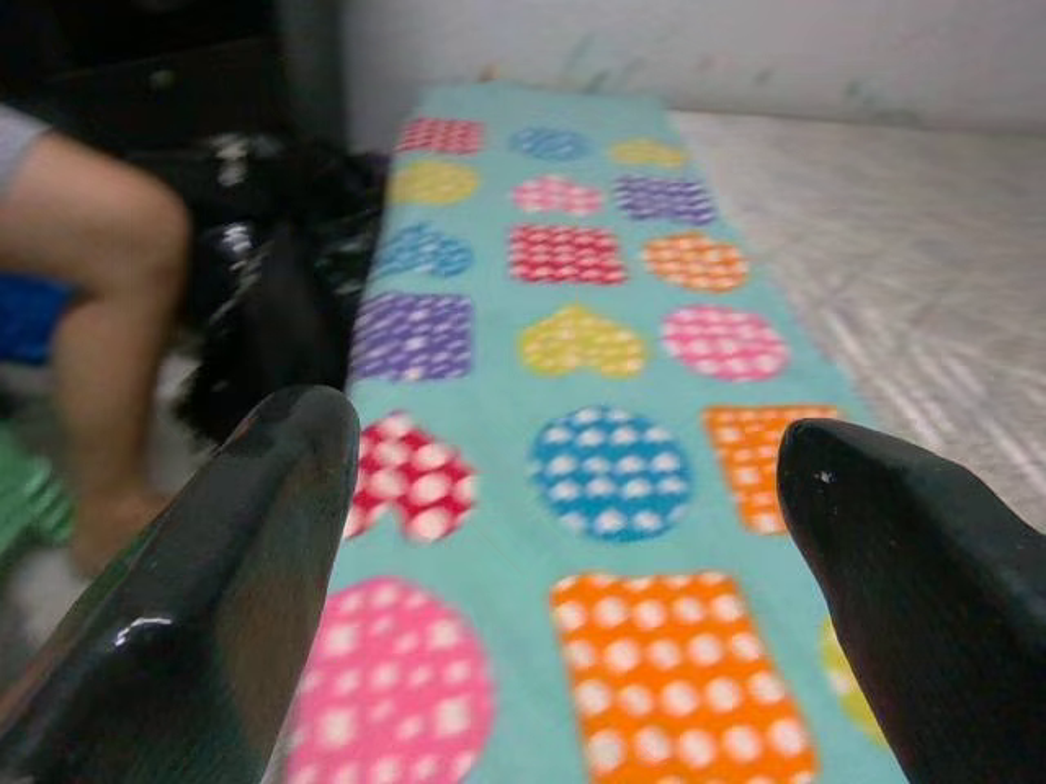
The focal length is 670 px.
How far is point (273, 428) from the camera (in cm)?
8.1
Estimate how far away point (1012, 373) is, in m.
0.694
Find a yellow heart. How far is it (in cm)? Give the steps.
Pixel: (576, 338)
Endpoints: (520, 338), (641, 344)
Size in the image = √((641 − 520)² + (344 − 338)²) = 121 px
Physical size ≈ 12.0 cm
Depth = focal length × physical size / size in the image = 670 × 12.0 / 121 = 66.4 cm
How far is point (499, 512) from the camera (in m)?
0.489
